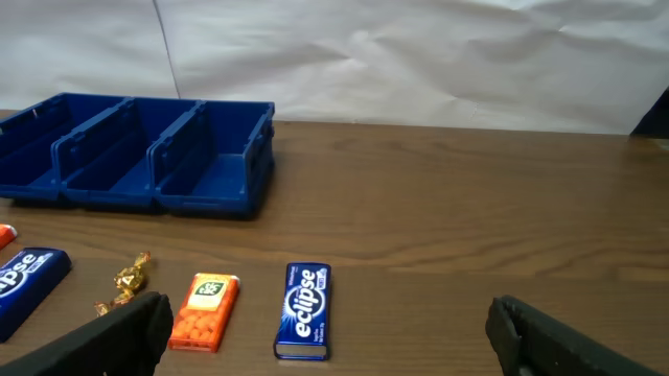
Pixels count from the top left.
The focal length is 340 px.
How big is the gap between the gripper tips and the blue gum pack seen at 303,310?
0.173 m
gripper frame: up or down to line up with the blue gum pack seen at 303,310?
down
